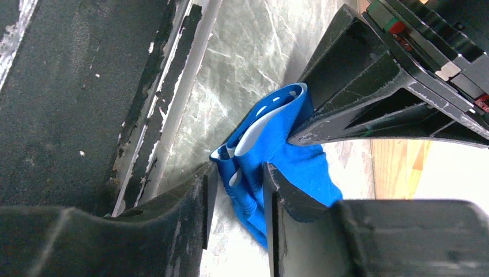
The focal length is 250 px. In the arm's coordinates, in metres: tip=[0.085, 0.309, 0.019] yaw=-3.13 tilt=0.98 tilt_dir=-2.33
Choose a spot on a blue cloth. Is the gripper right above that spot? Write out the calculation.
Blue cloth: at (257, 144)
Going straight down, the gripper lands at: (239, 168)
Gap right in the picture ≈ 0.008 m
Gap up in the picture ≈ 0.015 m
Picture right, in the arm's axes = (cos(yaw), sin(yaw)) = (cos(-3.13), sin(-3.13)) = (-1.000, -0.012)
Picture up, in the arm's axes = (-sin(yaw), cos(yaw)) = (0.012, -1.000)
Move = gap right × picture right + gap up × picture up = 0.008 × (-1.000, -0.012) + 0.015 × (0.012, -1.000) = (-0.008, -0.015) m
New position = tip + move = (0.085, 0.309) + (-0.008, -0.015) = (0.077, 0.294) m
Distance to move = √((-0.008)² + (-0.015)²) = 0.017 m
Lined up (within 0.02 m)? 0.017 < 0.02, so yes
